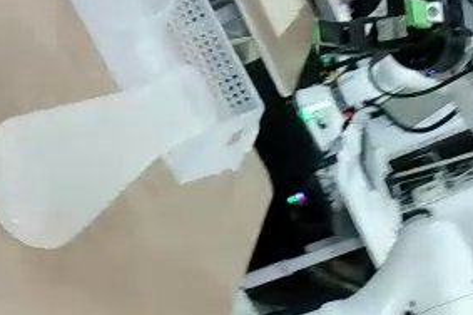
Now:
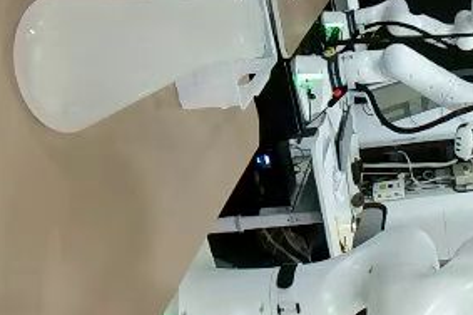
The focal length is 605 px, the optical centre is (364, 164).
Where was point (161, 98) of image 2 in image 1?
[150, 180]
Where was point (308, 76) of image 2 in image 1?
[314, 107]
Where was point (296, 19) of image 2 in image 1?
[288, 54]
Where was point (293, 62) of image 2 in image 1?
[295, 98]
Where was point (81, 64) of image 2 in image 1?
[49, 180]
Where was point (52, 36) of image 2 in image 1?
[16, 160]
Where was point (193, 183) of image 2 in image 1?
[208, 253]
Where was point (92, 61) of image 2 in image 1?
[59, 174]
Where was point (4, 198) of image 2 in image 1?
out of view
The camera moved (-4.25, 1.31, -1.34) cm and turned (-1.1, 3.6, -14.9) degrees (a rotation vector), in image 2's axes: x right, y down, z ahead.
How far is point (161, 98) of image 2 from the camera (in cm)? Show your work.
Match in image 1: (150, 180)
Lens distortion: too large to triangulate
Estimated depth: about 60.8 cm
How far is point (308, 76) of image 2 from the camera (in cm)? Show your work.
Match in image 1: (314, 107)
Lens distortion: small
Without the rotation = (314, 107) rotated by (1.1, -3.6, 14.9) degrees = (294, 79)
Parallax in x = 294 - 308 = -14 px
Pixels from centre = 294 - 364 = -70 px
Depth = (focal length * move right - pixels from centre * move ahead) / parallax = (605 * (-4.25) - (-70) * (-1.34)) / (-14) = (-2571.25 - 93.8) / (-14) = -2665.05 / (-14) = 190.4 cm
